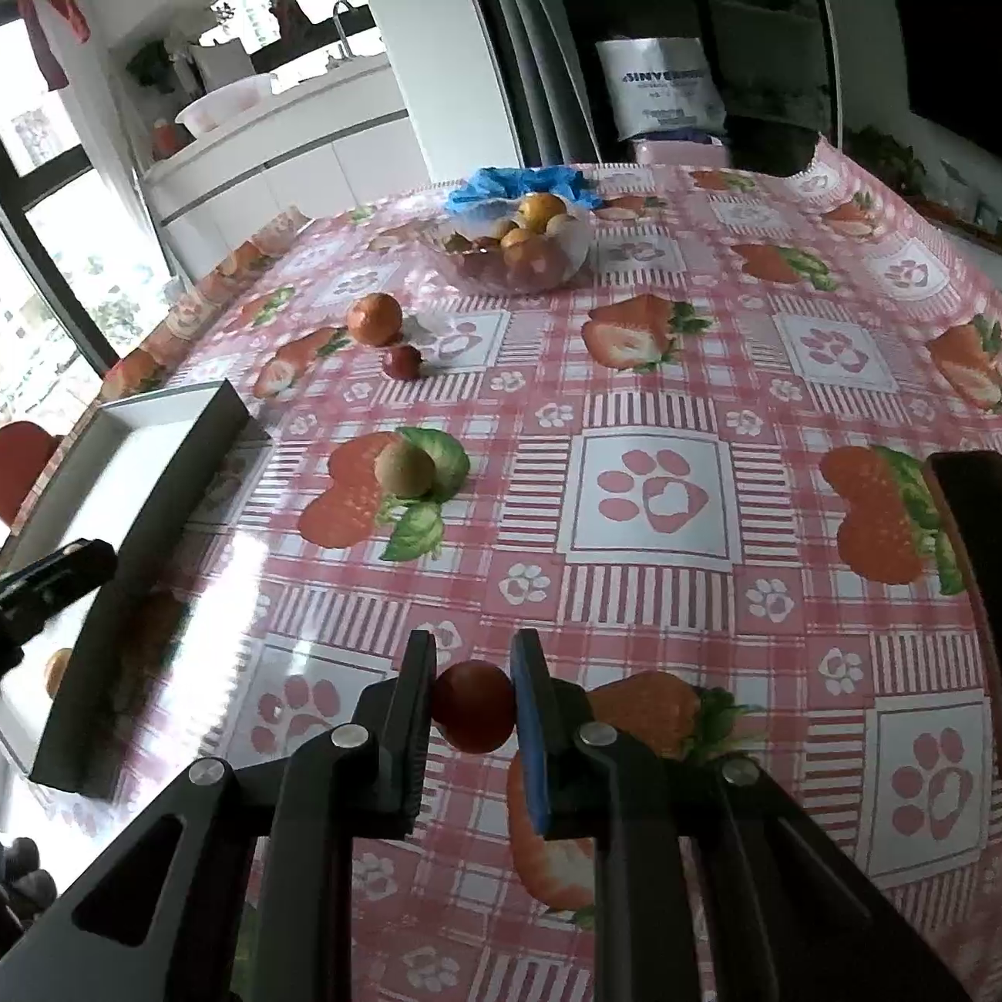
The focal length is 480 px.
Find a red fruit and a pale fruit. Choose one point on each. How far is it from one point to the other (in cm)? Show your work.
Red fruit: at (471, 697), depth: about 10.8 cm
Pale fruit: at (402, 468), depth: about 21.3 cm
Difference across the image: about 7.4 cm
Depth difference = 21.3 - 10.8 = 10.5 cm
Straight-line distance = sqrt(difference across the image^2 + depth difference^2) = sqrt(7.4^2 + 10.5^2) = 12.8 cm
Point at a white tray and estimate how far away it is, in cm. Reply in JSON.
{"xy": [128, 485], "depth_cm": 31.5}
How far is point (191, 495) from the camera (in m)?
0.27
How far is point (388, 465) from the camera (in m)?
0.21
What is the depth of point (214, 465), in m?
0.29
